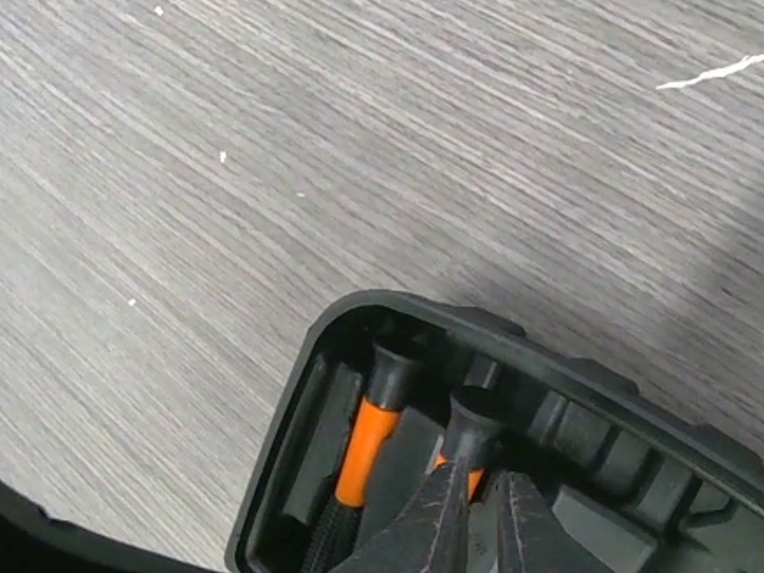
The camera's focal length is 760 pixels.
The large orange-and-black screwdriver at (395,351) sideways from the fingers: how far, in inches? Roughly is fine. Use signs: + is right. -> -1
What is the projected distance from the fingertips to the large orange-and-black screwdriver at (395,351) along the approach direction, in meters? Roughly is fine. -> 0.05
